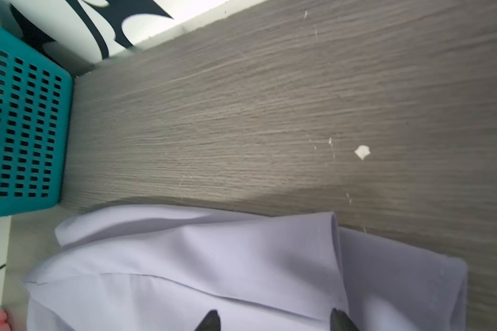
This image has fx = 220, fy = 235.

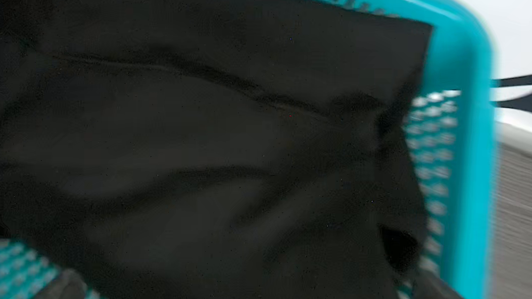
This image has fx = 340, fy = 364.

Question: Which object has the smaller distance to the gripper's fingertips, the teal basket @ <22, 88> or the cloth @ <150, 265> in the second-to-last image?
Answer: The cloth

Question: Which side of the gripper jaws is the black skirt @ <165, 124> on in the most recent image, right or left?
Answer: Left

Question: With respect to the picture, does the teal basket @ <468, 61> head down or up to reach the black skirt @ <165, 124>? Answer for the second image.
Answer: Down

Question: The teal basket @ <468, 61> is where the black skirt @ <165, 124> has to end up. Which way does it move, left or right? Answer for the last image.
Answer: Right

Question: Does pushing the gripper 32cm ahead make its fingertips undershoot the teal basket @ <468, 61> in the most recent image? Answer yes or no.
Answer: No

